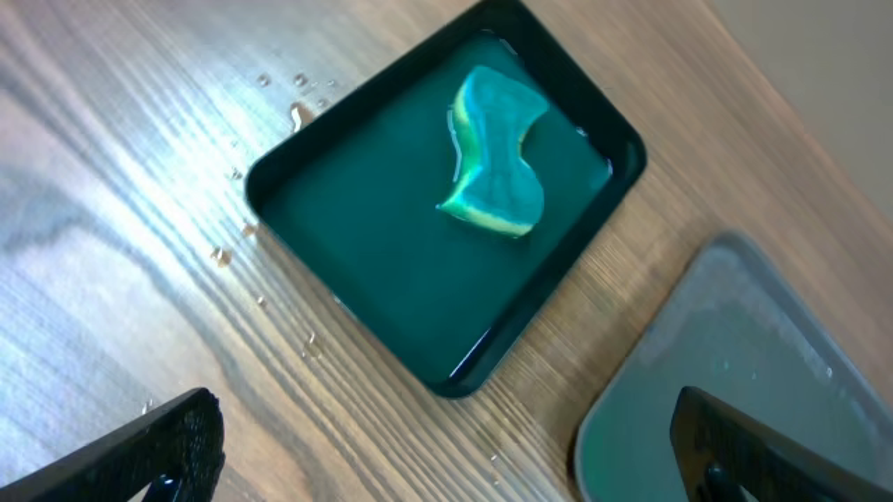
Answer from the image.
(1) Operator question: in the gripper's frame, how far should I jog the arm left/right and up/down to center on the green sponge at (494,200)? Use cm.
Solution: right by 3.2 centimeters, then down by 3.4 centimeters
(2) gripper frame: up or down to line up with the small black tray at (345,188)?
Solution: down
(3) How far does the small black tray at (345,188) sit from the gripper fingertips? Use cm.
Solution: ~23.6 centimeters
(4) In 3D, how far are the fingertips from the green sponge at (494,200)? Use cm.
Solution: ~23.4 centimeters
